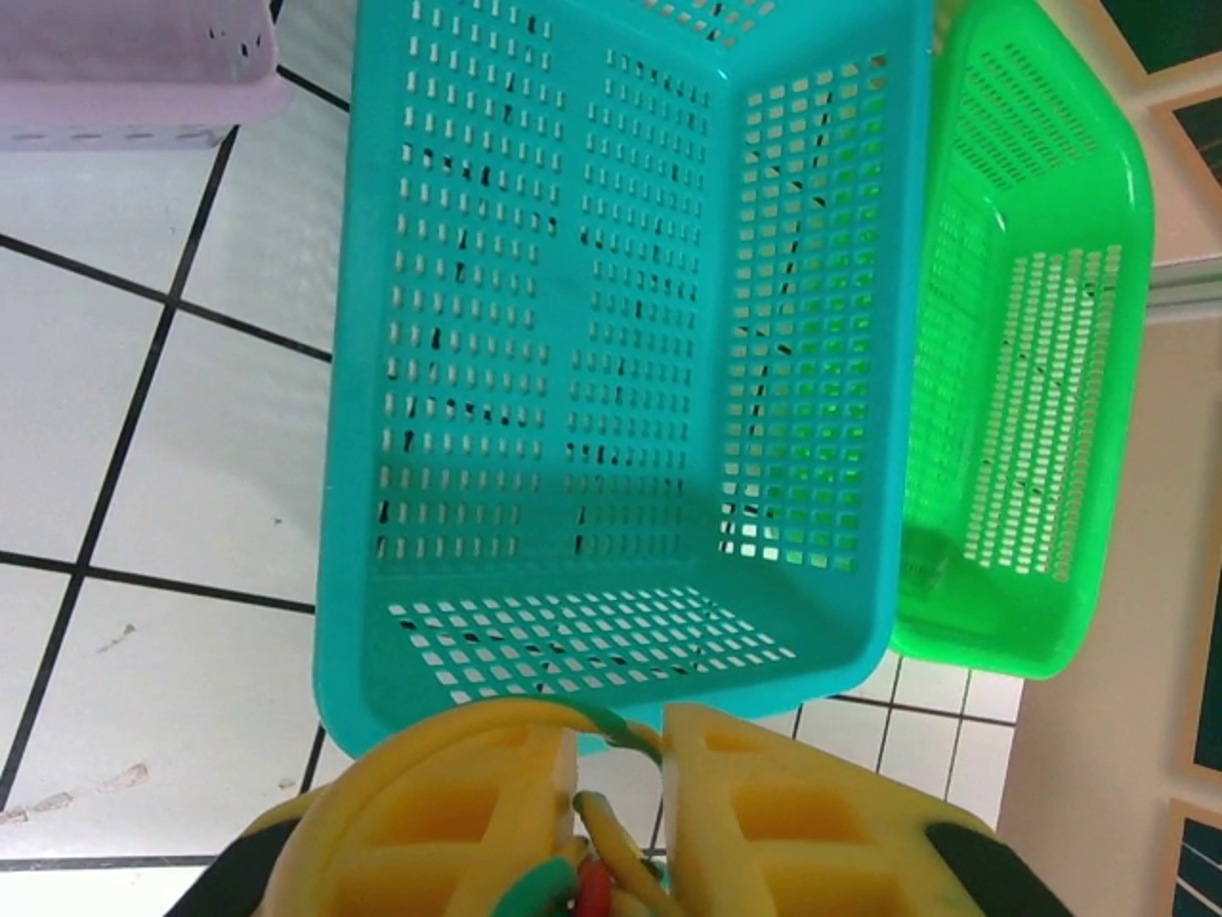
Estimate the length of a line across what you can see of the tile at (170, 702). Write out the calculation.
Actual span ≈ 9.5 cm
Opposite edges: (145, 855), (188, 597)
Span in pixels = √((188 - 145)² + (855 - 597)²) = 262 px
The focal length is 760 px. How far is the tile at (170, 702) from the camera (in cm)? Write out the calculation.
Depth = focal length · actual span / span in pixels = 760 · 9.5 / 262 = 27.6 cm
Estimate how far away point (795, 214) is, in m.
0.388
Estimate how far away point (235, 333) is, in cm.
28.5
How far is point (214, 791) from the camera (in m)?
0.288
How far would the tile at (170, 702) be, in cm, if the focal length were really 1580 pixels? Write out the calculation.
Depth = focal length · actual span / span in pixels = 1580 · 9.5 / 262 = 57.3 cm
